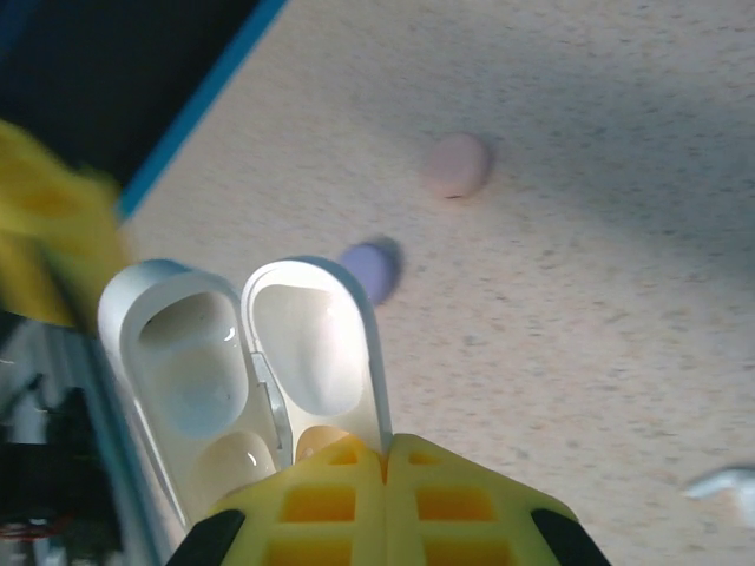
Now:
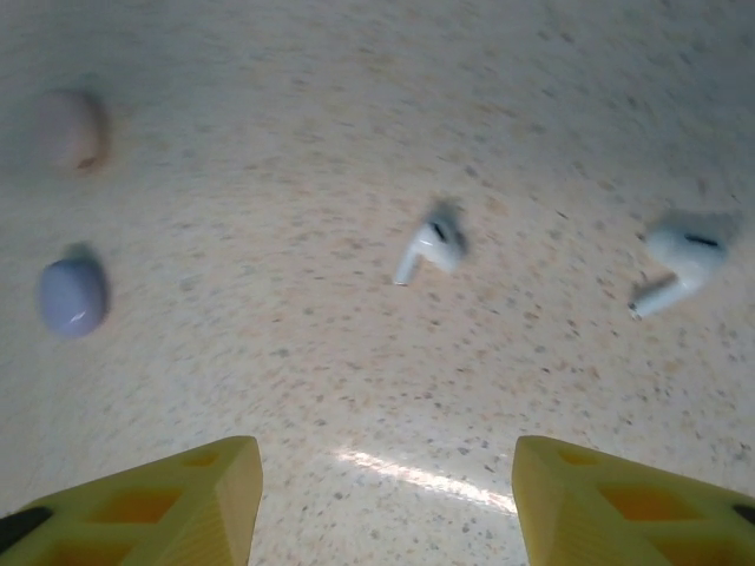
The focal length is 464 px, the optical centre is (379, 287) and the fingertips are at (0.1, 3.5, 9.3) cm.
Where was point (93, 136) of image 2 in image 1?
[476, 185]
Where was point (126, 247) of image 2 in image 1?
[434, 273]
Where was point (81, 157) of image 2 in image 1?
[456, 193]
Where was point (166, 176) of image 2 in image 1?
[513, 252]
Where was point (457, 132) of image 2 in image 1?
out of view
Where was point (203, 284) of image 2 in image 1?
[486, 351]
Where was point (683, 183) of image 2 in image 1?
out of view
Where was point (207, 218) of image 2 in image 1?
[527, 308]
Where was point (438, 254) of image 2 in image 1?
out of view
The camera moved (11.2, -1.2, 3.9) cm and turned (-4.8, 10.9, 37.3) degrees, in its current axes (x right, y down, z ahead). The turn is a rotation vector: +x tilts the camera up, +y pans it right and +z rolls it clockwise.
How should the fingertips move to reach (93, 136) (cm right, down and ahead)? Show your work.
In image 1: (476, 185)
Lens distortion: small
With the camera's turn undone = (476, 185) rotated by (4.8, -10.9, -37.3) degrees = (299, 136)
Disparity in x = 299 - 93 = 206 px
Pixels from centre = 299 - 379 = -80 px
Depth = (focal length · move right - pixels from centre · move ahead) / disparity = (464 · 11.2 - (-80) · 3.9) / 206 = (5196.8 - (-312)) / 206 = 5508.8 / 206 = 26.7 cm
Right of the camera ≈ -16.7 cm
Down from the camera ≈ -8.9 cm
From the fingertips = (right, down, depth) - fingertips = (-16.7, -8.9, 26.7) - (0.1, 3.5, 9.3) = (-16.8, -12.4, 17.4) cm
If I closed now, would that point be between the fingertips? no
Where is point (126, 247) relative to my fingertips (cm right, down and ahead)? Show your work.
In image 1: (434, 273)
Lens distortion: small
With the camera's turn undone = (434, 273) rotated by (4.8, -10.9, -37.3) degrees = (319, 234)
Disparity in x = 319 - 126 = 193 px
Pixels from centre = 319 - 379 = -60 px
Depth = (focal length · move right - pixels from centre · move ahead) / disparity = (464 · 11.2 - (-60) · 3.9) / 193 = (5196.8 - (-234)) / 193 = 5430.8 / 193 = 28.1 cm
Right of the camera ≈ -15.5 cm
Down from the camera ≈ -2.5 cm
From the fingertips = (right, down, depth) - fingertips = (-15.5, -2.5, 28.1) - (0.1, 3.5, 9.3) = (-15.6, -6.0, 18.8) cm
If I closed now, would that point be between the fingertips? no
